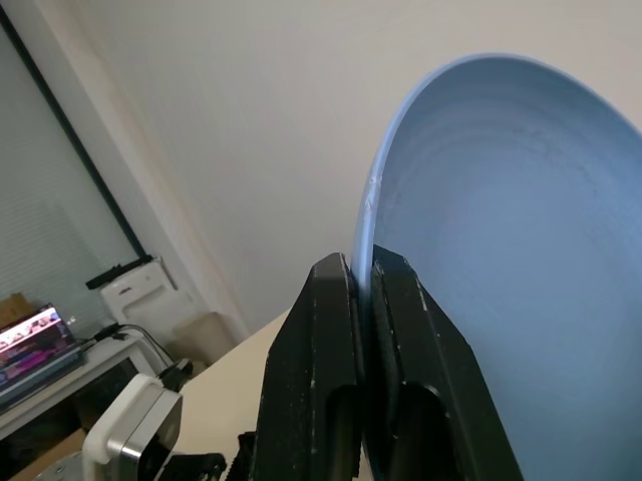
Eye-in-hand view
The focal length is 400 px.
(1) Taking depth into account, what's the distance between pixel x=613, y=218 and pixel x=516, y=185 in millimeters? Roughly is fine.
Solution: 56 millimeters
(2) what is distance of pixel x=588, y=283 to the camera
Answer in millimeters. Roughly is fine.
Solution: 158 millimeters
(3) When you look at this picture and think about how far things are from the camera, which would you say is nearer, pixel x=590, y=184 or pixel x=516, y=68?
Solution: pixel x=516, y=68
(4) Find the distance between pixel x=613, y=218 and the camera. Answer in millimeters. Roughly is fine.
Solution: 172 millimeters
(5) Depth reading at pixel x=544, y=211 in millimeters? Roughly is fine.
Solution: 159 millimeters
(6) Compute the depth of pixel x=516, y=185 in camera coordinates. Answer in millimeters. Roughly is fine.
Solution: 154 millimeters
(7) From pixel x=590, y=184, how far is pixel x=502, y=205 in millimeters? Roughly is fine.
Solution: 54 millimeters
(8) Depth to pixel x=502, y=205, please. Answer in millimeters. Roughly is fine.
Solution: 149 millimeters
